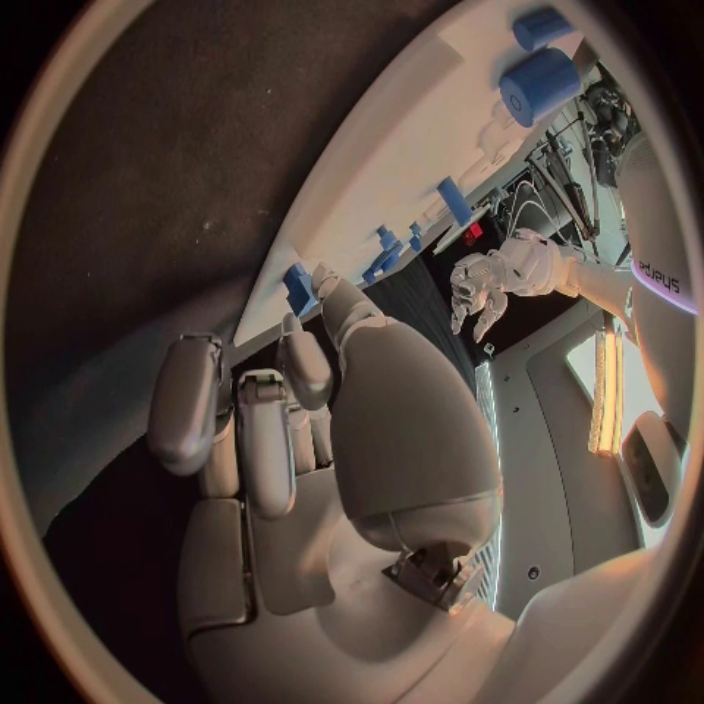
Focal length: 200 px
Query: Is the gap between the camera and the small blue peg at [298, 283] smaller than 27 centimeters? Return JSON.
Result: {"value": true}
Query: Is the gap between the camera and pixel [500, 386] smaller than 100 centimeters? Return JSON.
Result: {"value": false}
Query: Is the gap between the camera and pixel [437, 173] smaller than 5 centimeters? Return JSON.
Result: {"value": false}
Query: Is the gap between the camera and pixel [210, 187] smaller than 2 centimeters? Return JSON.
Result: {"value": false}
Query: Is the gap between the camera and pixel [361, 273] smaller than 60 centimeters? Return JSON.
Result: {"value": true}
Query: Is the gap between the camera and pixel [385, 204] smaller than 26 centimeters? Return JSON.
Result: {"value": true}
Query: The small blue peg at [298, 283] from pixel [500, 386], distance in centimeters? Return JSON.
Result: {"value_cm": 286.9}
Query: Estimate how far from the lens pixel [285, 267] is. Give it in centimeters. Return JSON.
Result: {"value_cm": 12.4}
